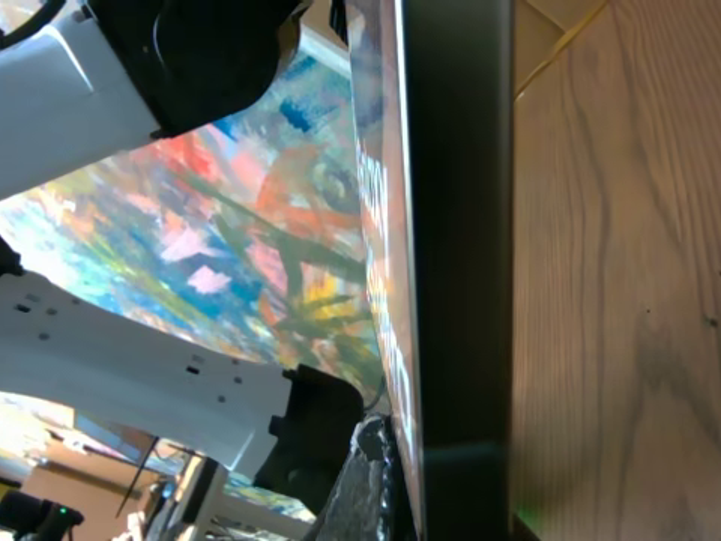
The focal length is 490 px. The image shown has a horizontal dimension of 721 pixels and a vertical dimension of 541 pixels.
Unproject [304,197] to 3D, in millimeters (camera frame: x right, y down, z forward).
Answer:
(-112, -147, 995)

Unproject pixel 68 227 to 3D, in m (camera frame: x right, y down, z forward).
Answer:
(-0.743, -0.110, 1.291)

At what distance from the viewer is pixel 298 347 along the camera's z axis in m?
1.48

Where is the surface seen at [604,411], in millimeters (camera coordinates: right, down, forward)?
(157, 91, 302)

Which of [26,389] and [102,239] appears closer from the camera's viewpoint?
[26,389]

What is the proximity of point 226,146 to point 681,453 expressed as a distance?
884mm

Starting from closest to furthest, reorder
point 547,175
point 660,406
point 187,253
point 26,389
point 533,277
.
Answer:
point 660,406, point 26,389, point 533,277, point 547,175, point 187,253

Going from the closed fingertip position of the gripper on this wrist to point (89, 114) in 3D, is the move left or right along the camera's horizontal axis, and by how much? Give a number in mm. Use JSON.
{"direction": "left", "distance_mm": 120}

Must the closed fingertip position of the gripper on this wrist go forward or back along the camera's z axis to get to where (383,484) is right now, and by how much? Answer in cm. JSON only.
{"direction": "back", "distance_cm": 2.8}

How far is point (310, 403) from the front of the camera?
354 millimetres

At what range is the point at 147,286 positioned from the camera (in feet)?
4.63

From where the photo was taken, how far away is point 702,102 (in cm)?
34.4

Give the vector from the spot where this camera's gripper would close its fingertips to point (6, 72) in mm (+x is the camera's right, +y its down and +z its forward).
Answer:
(-149, -114, 111)

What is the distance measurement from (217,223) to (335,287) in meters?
0.31

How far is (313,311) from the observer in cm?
131.7

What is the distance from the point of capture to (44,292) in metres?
0.32

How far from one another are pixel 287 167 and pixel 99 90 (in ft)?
2.47

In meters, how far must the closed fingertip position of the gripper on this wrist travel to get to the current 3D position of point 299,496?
0.28

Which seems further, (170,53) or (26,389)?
(26,389)

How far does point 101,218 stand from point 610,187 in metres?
1.18

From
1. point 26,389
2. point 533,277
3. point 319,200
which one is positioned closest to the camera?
point 26,389

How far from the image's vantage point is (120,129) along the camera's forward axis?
215 millimetres

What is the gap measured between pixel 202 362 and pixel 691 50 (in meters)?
0.46

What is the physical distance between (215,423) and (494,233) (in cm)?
31.9

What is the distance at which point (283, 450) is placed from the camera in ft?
1.10

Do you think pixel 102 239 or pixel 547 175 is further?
pixel 102 239

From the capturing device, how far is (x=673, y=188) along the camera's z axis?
33.2cm
